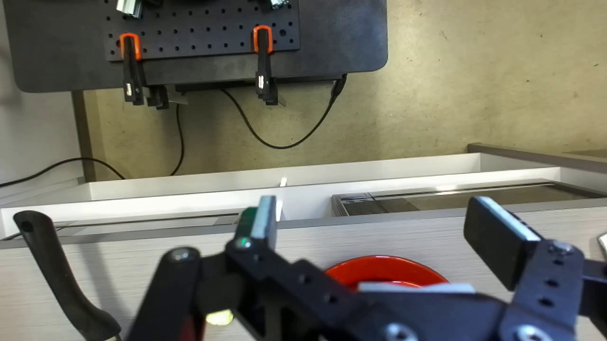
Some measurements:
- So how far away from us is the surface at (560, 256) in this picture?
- About 11.1 centimeters
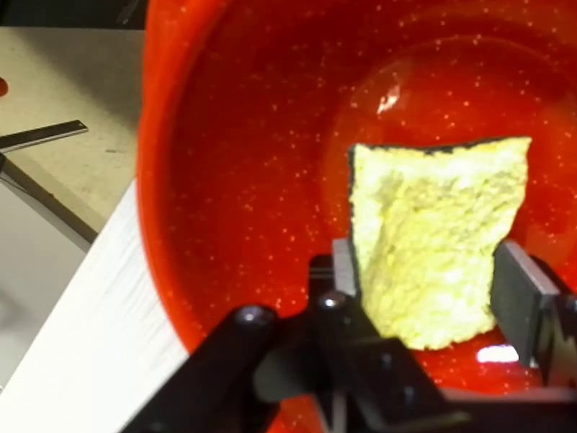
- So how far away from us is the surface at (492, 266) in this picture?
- About 16.3 centimeters
